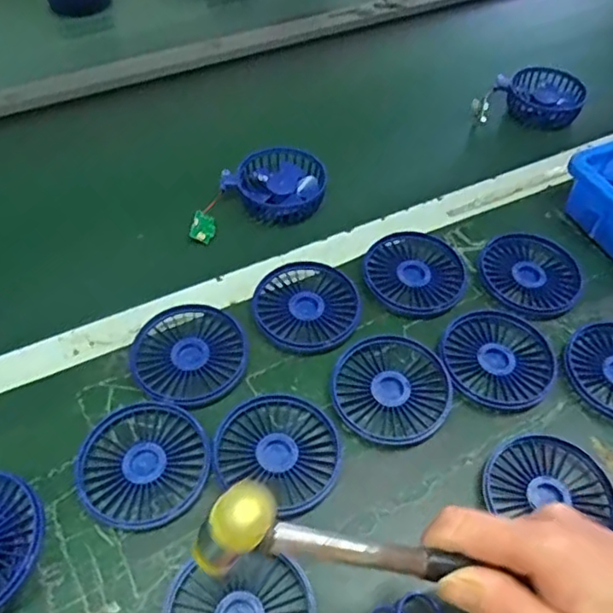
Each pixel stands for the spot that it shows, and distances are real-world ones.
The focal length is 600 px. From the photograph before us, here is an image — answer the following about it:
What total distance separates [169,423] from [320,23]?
2.057 feet

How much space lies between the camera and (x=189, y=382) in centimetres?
44.6

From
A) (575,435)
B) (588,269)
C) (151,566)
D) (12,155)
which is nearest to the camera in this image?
(151,566)

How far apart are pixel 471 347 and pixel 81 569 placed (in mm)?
319

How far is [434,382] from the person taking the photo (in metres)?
0.45

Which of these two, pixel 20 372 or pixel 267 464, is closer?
pixel 267 464

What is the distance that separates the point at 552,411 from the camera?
0.45 metres

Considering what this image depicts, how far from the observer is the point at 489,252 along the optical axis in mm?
528

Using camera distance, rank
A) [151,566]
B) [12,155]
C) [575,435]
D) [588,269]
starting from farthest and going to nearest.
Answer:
[12,155], [588,269], [575,435], [151,566]

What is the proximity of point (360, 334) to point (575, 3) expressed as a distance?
30.82 inches

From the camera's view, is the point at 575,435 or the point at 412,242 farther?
the point at 412,242

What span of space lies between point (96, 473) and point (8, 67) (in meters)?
0.69

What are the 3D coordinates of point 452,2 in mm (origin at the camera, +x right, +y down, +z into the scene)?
(214, -446, 874)

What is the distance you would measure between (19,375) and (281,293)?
21.2cm

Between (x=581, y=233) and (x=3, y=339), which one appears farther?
(x=3, y=339)

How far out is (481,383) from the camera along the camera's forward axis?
459mm

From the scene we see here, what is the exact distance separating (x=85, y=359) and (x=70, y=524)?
129 millimetres

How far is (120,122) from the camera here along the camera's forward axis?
35.79 inches

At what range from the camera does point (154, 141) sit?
0.94 meters

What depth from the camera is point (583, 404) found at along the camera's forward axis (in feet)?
1.48

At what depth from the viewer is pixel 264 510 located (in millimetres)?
255

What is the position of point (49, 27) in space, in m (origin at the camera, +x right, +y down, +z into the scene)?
(-0.371, -0.403, 0.863)

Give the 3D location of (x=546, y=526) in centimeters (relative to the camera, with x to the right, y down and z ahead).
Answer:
(11.5, 10.5, 28.5)
